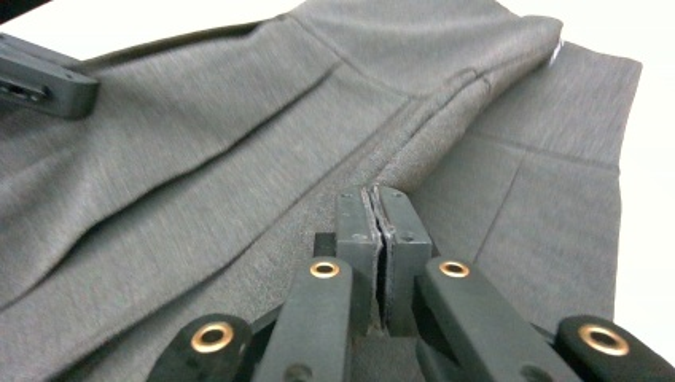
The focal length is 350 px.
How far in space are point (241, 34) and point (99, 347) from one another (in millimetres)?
187

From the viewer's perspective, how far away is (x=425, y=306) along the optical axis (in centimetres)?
7.0

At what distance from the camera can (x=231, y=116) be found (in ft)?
0.654

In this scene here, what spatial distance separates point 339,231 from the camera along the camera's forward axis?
0.084 meters

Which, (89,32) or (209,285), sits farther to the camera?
(89,32)

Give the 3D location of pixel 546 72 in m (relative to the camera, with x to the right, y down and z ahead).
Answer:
(0.135, -0.076, 0.221)

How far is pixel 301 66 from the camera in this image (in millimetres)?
216

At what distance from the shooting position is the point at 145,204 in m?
0.186

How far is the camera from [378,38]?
220 millimetres

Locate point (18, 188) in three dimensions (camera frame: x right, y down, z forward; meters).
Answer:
(-0.162, -0.001, 0.175)

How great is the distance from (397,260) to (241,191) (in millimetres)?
127

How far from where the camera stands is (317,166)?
0.184 metres

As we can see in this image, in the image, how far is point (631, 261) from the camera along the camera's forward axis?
0.158m

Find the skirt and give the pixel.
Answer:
[444,102]

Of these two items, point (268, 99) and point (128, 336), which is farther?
point (268, 99)

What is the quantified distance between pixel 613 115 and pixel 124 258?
279 millimetres

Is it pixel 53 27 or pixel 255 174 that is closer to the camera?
pixel 255 174

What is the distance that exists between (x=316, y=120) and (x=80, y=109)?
12.4cm
